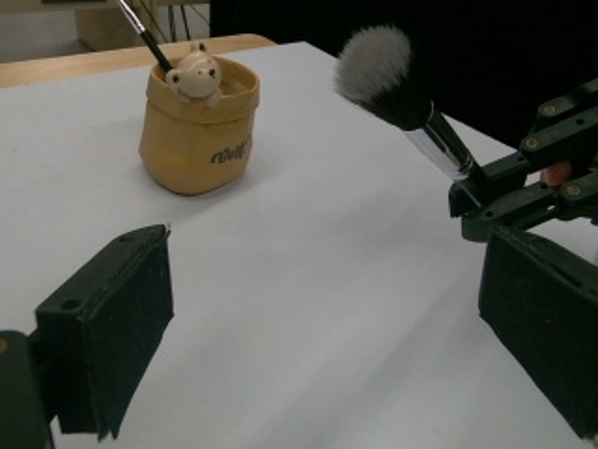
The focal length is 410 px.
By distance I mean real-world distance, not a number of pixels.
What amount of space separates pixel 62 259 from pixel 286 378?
14.8cm

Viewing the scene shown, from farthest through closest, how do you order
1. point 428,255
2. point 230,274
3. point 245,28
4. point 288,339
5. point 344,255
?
1. point 245,28
2. point 428,255
3. point 344,255
4. point 230,274
5. point 288,339

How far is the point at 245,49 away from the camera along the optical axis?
1.981 feet

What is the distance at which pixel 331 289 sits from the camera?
26.4 cm

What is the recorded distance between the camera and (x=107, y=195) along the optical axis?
28.2 cm

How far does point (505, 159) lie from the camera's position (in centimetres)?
20.5

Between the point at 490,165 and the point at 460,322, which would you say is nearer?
the point at 490,165

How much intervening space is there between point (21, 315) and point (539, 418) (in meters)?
0.283

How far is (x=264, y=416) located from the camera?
19.4 centimetres

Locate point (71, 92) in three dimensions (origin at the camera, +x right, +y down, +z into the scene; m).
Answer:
(-0.214, -0.124, 0.372)

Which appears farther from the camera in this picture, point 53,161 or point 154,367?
point 53,161

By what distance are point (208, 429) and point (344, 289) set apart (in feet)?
0.396

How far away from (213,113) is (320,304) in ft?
0.459

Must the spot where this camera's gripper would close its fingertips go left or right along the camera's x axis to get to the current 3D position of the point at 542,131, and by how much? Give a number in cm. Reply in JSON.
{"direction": "right", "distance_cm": 11.6}

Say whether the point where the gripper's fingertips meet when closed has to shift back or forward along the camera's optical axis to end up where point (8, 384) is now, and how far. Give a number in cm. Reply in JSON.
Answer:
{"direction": "back", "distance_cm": 6.1}

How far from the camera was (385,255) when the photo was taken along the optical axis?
0.300 m

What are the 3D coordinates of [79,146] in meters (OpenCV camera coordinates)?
(-0.174, -0.061, 0.314)

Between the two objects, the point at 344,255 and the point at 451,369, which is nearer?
the point at 451,369

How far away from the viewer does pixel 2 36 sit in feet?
5.674

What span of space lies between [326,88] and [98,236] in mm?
351

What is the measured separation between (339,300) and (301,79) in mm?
348

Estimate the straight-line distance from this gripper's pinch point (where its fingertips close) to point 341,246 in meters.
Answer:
0.184

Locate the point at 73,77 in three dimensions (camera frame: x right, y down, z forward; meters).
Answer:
(-0.223, -0.146, 0.392)

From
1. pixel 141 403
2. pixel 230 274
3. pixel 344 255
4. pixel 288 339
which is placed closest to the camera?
pixel 141 403

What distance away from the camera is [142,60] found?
1.631 ft

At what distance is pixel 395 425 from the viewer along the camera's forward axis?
20.5 centimetres

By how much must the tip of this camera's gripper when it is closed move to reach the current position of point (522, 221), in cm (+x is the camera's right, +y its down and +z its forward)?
(9.9, -0.9, 8.0)
